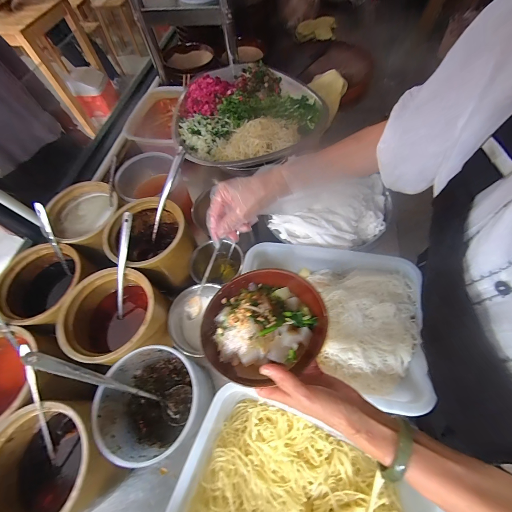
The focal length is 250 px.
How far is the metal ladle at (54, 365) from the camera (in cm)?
40.4
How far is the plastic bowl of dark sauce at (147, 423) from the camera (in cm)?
42.5
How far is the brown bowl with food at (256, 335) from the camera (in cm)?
38.5
